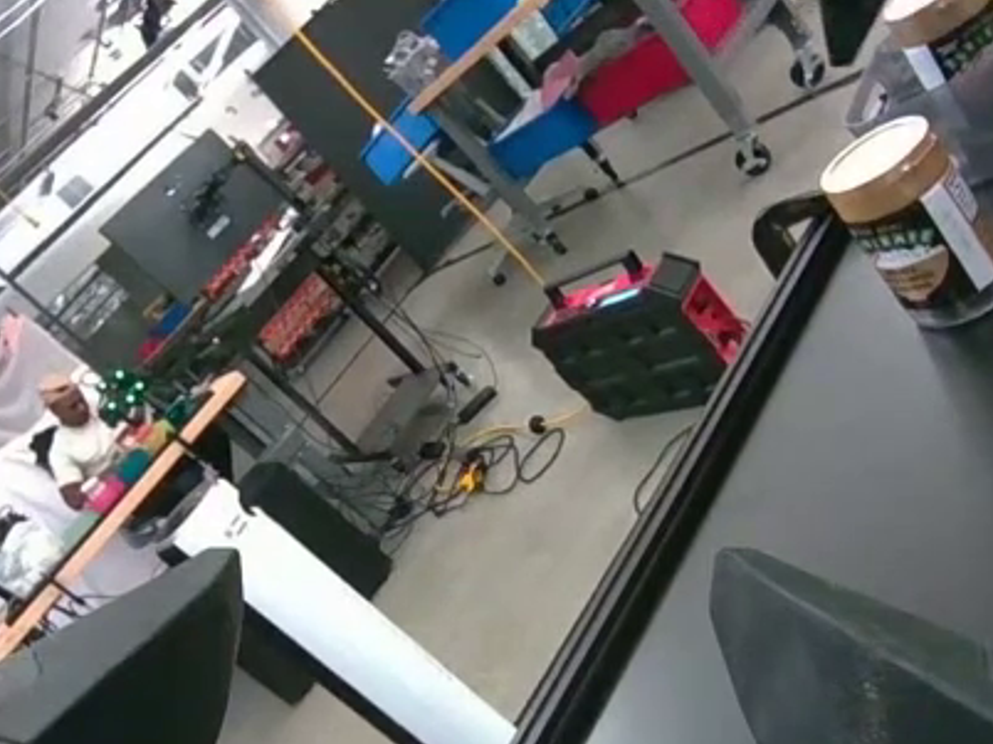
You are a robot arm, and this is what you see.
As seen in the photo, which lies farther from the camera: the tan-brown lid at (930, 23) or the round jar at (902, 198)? the tan-brown lid
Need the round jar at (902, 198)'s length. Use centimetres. 12.4 centimetres
